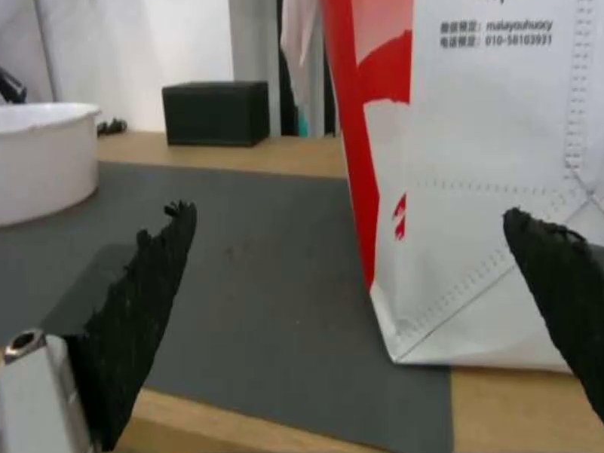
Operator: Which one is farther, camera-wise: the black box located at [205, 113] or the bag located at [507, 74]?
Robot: The black box.
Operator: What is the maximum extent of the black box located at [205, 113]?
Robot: 8.9 inches.
